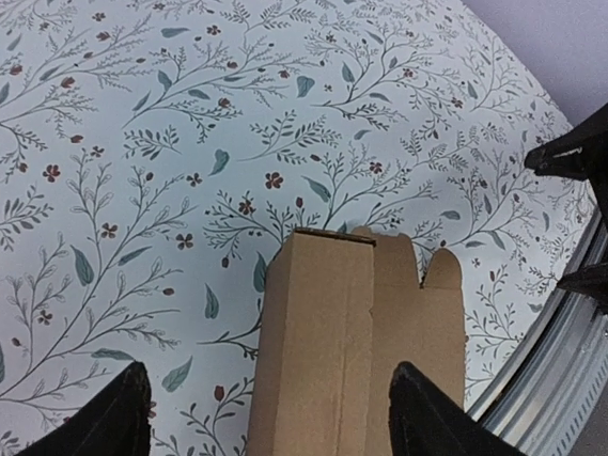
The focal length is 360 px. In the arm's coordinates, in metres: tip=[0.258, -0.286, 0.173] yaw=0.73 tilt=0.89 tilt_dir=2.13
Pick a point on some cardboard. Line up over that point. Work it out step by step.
Cardboard: pixel (349, 312)
Where the gripper would land: (220, 367)
Gap right in the picture: about 0.061 m
Gap up in the picture: about 0.032 m
Picture right, in the arm's axes = (cos(yaw), sin(yaw)) = (cos(0.73), sin(0.73)) = (0.745, 0.667)
Picture up, in the arm's axes = (-sin(yaw), cos(yaw)) = (-0.667, 0.745)
Move = gap right * picture right + gap up * picture up = 0.061 * (0.745, 0.667) + 0.032 * (-0.667, 0.745) = (0.024, 0.065) m
Goal = tip + move = (0.258, -0.286) + (0.024, 0.065) = (0.282, -0.221) m
Length of the move = sqrt(0.024^2 + 0.065^2) = 0.069 m
Lined up already (within 0.02 m)? 0.069 >= 0.02, so no
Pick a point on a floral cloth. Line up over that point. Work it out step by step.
Floral cloth: pixel (155, 111)
Where the gripper would land: (220, 367)
Gap right in the picture: about -0.075 m
Gap up in the picture: about 0.220 m
Picture right, in the arm's axes = (cos(yaw), sin(yaw)) = (cos(0.73), sin(0.73)) = (0.745, 0.667)
Picture up, in the arm's axes = (-sin(yaw), cos(yaw)) = (-0.667, 0.745)
Move = gap right * picture right + gap up * picture up = -0.075 * (0.745, 0.667) + 0.220 * (-0.667, 0.745) = (-0.203, 0.114) m
Goal = tip + move = (0.258, -0.286) + (-0.203, 0.114) = (0.055, -0.172) m
Length of the move = sqrt((-0.203)^2 + 0.114^2) = 0.233 m
Lined up already (within 0.02 m)? 0.233 >= 0.02, so no
